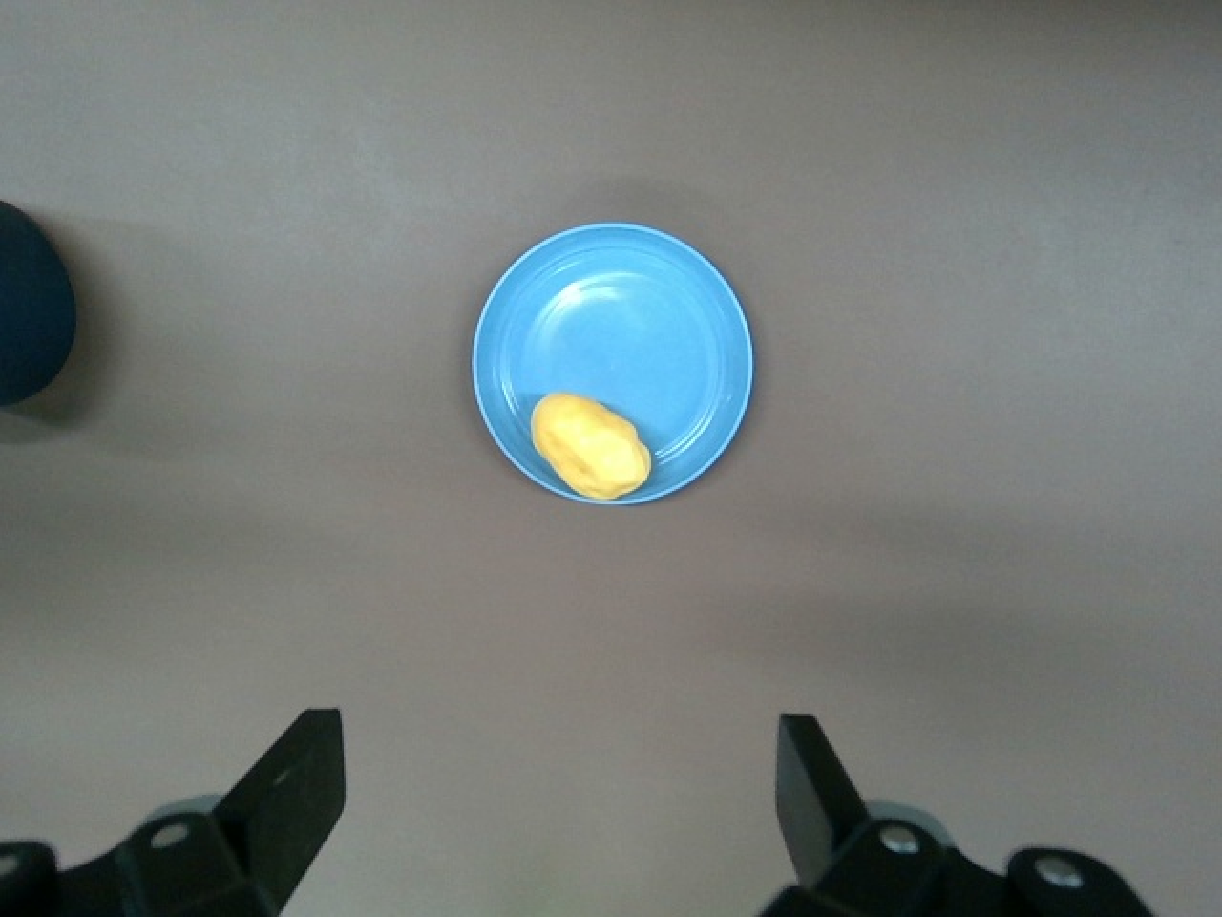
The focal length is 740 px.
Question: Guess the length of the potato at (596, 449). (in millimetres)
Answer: 89mm

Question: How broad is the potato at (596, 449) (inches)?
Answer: 2.3in

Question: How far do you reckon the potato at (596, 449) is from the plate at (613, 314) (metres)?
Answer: 0.103m

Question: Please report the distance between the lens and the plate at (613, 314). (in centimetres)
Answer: 53.4cm

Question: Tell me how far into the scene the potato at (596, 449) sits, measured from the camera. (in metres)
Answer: 0.506m

